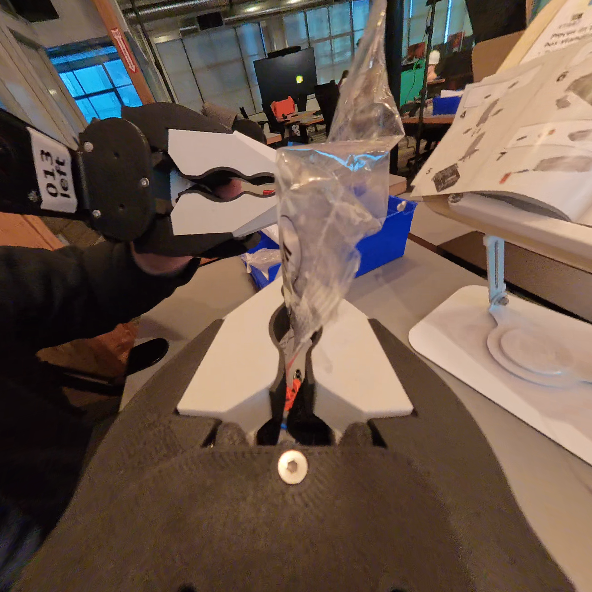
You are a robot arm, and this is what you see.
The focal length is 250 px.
From this vantage point, how far off is pixel (45, 310)? Report lengths in centimeters. Answer in a sentence.
The estimated depth of pixel (45, 310) from the camera is 29.6 cm.
What's the extra depth of pixel (512, 33) beyond pixel (377, 122)? Report lengths in centimeters. Answer in a sentence.
Along the optical axis, pixel (512, 33) is offset behind pixel (377, 122) by 118.2 cm.
Pixel (3, 408) is less than 10 cm from camera, true? Answer yes or no.
no
Measure the straight-line distance from pixel (285, 103) to pixel (3, 408). Report lengths in centimeters. Answer in a sentence.
As the crow flies, pixel (285, 103) to pixel (3, 408) is 603.9 cm.
What's the distance from my viewpoint to pixel (573, 422)? Report lengths in centimeters. Answer in a sentence.
In camera coordinates, pixel (573, 422) has a depth of 22.9 cm.
